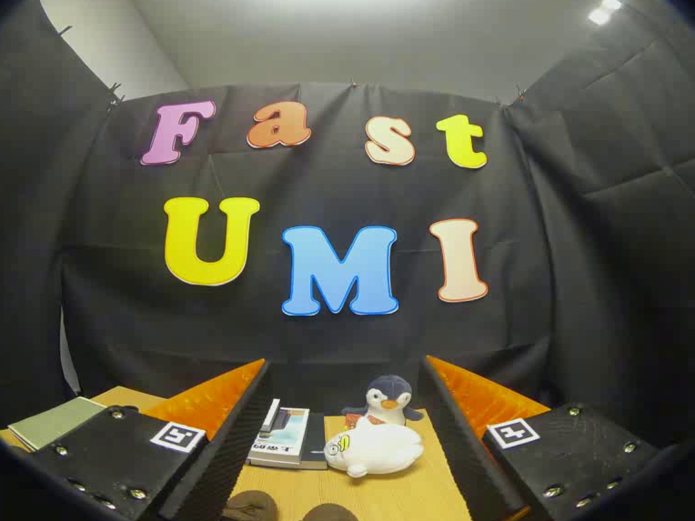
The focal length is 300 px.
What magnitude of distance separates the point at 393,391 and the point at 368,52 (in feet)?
8.564

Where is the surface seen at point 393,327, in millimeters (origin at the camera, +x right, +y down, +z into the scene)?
(142, 240, 898)

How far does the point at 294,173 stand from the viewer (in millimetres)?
971

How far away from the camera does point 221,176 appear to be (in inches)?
37.21

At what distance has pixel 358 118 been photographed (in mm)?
1030

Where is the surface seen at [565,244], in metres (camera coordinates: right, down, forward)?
(0.725, -0.052, 0.803)

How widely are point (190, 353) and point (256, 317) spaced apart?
27.2 cm

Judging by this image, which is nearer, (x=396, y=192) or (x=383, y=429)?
(x=383, y=429)

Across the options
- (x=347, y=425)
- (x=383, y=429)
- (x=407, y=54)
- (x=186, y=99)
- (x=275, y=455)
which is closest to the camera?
(x=275, y=455)

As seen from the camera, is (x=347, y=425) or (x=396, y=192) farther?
(x=396, y=192)

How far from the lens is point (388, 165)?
0.999 meters

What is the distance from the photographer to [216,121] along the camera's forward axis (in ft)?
3.220

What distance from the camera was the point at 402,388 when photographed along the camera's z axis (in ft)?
1.942

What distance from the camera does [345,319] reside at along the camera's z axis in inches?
35.39

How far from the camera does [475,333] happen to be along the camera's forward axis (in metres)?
0.881

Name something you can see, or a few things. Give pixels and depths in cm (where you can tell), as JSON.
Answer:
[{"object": "desk", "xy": [407, 516]}, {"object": "black cloth wall", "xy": [320, 335], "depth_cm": 88.7}]

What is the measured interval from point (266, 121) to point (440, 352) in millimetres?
1127

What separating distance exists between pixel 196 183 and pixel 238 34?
202.8cm
